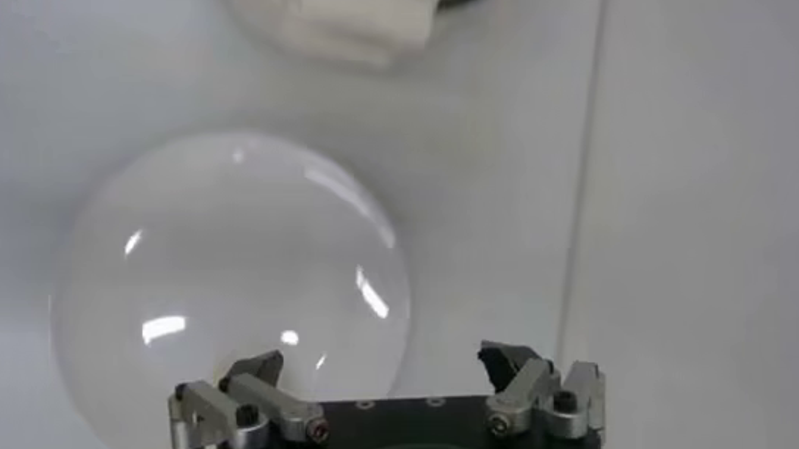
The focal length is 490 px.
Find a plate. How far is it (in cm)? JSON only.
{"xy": [231, 297], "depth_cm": 44.7}
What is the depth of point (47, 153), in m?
0.41
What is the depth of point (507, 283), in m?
0.54
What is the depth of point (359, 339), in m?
0.48
